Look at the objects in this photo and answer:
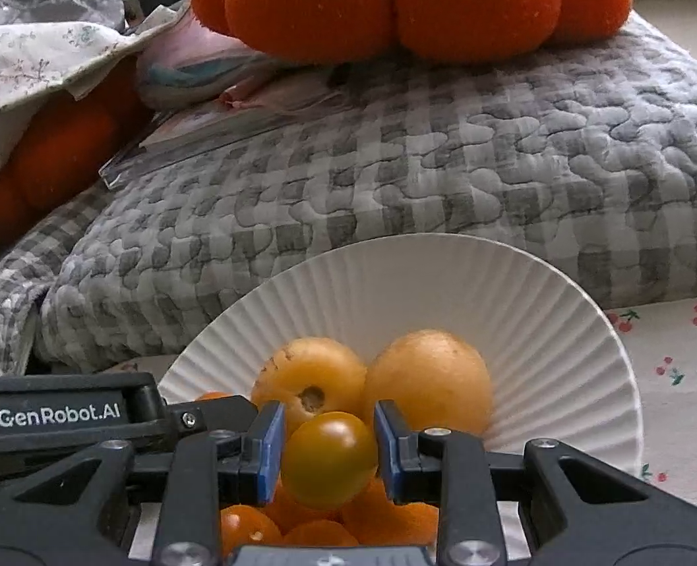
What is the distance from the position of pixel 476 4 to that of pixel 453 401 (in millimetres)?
230

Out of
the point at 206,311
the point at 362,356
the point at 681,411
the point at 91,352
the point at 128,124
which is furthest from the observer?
the point at 128,124

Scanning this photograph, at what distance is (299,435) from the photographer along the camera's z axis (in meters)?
0.13

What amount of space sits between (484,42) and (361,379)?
219 mm

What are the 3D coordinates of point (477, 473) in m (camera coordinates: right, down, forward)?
(0.023, 0.033, 0.079)

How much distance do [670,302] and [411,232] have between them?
13.3cm

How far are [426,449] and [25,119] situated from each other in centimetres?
54.8

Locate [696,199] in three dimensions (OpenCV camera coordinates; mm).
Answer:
(163, -40, 185)

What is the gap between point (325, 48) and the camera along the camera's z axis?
0.30 metres

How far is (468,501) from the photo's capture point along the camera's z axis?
70 mm

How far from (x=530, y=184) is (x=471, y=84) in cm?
10.7

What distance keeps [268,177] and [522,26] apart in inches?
7.35

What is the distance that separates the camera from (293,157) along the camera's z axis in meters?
0.30

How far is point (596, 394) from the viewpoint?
5.82 inches

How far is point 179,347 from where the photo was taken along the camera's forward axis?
0.30 metres

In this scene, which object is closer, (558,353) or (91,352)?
(558,353)

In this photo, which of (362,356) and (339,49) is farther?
(339,49)

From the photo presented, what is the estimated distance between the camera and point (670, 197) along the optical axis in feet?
0.62

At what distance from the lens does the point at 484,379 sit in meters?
0.17

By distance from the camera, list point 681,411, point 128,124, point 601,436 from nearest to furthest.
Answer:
1. point 601,436
2. point 681,411
3. point 128,124

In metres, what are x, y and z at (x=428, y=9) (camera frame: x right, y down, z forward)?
(0.050, -0.166, 0.262)

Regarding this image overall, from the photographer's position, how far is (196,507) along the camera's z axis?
66 millimetres

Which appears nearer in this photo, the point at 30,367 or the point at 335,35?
the point at 335,35
